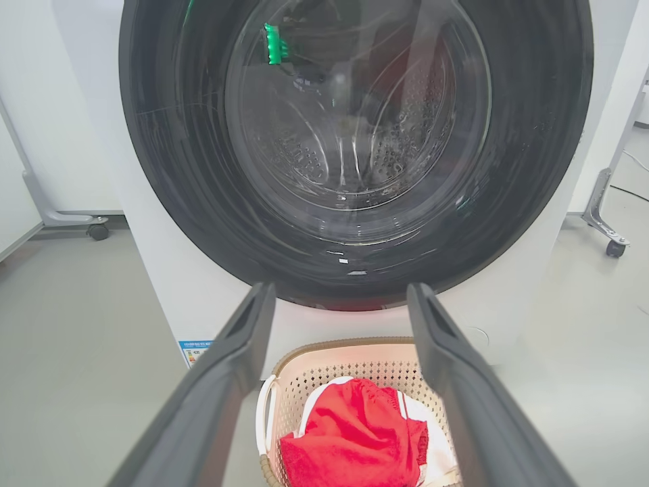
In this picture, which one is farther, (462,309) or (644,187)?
(644,187)

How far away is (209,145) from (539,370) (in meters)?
0.697

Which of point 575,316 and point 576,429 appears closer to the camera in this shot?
point 576,429

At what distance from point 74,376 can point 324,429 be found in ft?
1.752

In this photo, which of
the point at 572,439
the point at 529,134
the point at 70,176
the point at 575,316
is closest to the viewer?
the point at 529,134

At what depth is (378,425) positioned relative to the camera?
0.395 metres

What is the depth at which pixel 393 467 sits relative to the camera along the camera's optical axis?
0.341 metres

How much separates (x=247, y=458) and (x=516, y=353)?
549 millimetres

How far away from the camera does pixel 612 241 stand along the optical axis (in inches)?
37.64

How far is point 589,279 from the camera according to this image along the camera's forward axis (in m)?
0.866

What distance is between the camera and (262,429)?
15.07 inches

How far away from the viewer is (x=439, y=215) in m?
0.416

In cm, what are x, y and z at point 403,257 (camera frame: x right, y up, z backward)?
(10.3, -1.9, -42.2)

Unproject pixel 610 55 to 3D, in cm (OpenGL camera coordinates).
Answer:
(30.5, 20.2, -33.2)

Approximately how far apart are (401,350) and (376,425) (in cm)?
14.2

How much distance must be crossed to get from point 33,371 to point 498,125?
912 millimetres

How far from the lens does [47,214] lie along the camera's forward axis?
1137 mm

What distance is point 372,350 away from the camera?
51.6 centimetres

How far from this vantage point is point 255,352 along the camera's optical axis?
8.7cm

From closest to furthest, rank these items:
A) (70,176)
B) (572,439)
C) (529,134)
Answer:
(529,134) → (572,439) → (70,176)

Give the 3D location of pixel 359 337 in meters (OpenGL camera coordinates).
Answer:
(0.059, -0.153, -0.532)

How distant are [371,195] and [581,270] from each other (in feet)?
2.722

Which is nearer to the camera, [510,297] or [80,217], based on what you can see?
[510,297]
